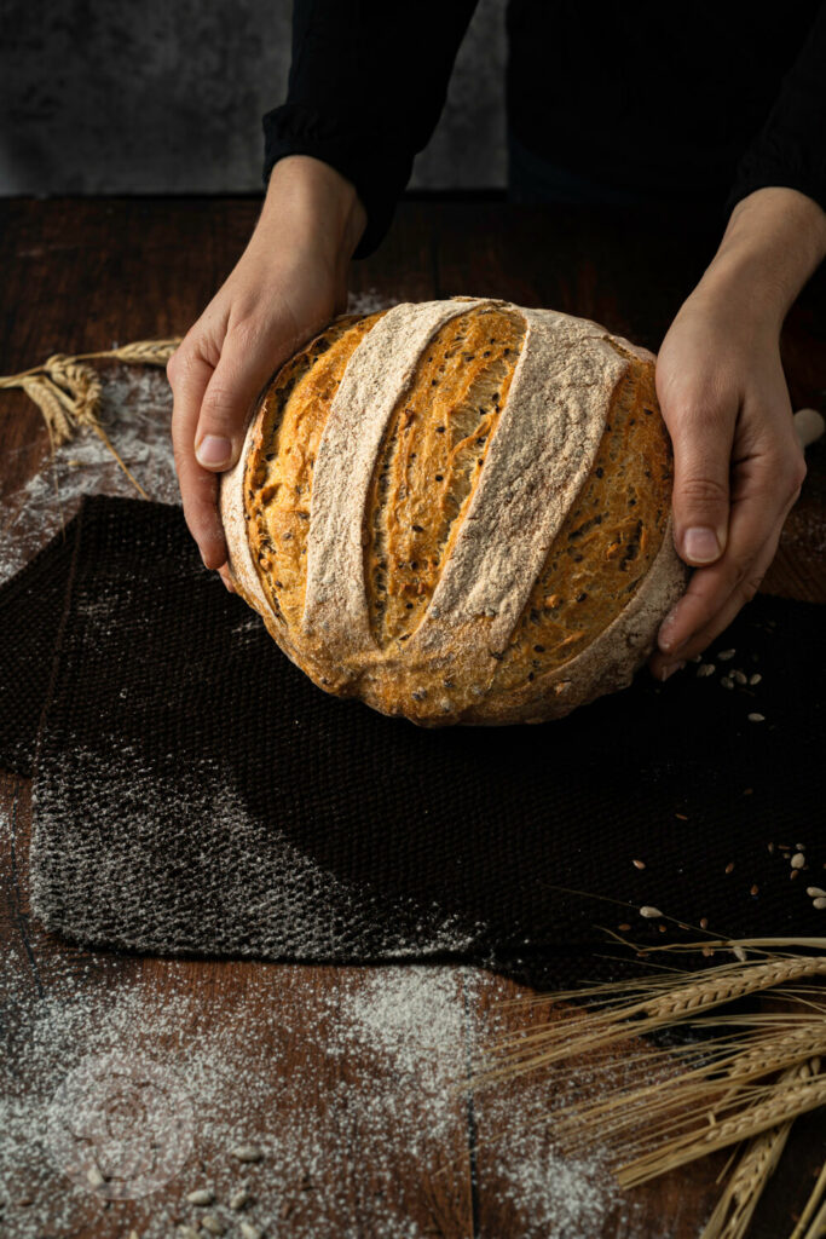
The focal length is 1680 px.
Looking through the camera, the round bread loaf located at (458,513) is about 83 centimetres away.
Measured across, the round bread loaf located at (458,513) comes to 23 centimetres.
